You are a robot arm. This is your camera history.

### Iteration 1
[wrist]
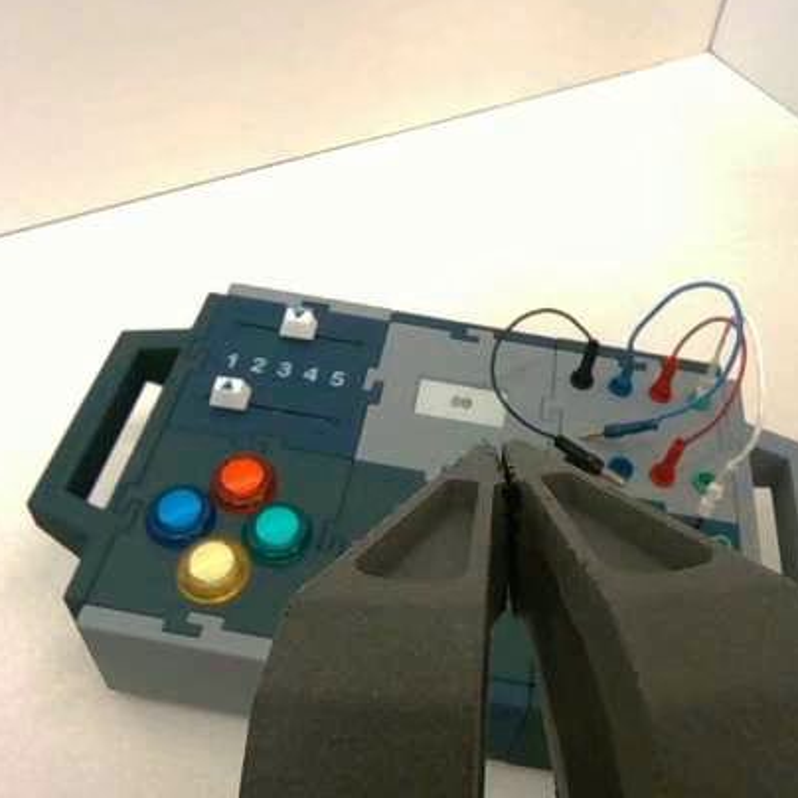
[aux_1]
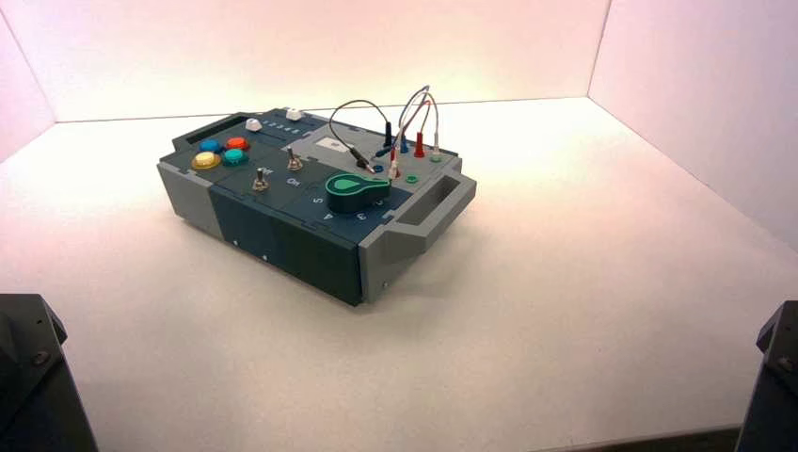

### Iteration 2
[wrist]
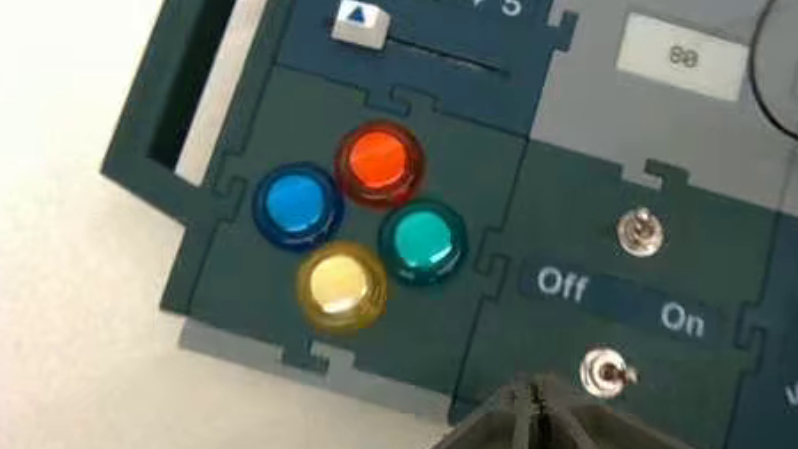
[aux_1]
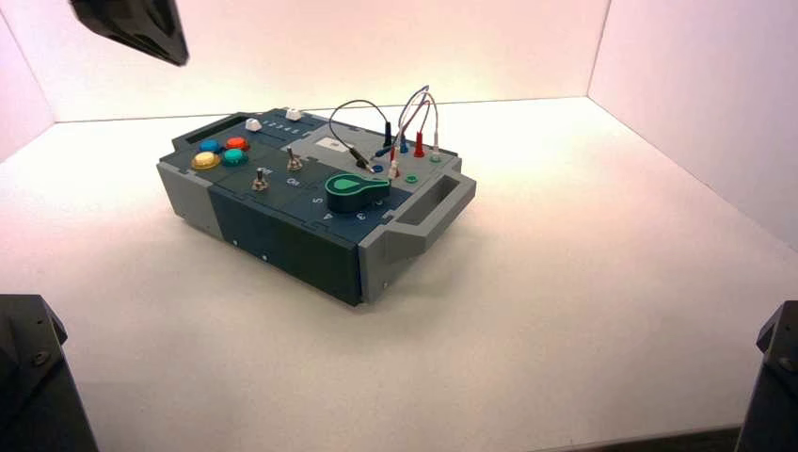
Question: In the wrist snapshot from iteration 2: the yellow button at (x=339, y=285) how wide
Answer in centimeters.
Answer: Probably around 3.2 centimeters.

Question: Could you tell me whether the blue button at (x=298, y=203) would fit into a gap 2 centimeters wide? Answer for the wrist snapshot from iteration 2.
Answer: no

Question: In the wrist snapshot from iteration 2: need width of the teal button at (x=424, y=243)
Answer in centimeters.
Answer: 3.1 centimeters wide.

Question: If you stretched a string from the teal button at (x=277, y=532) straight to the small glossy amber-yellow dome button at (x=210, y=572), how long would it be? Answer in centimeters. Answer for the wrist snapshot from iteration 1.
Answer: Approximately 3.5 centimeters.

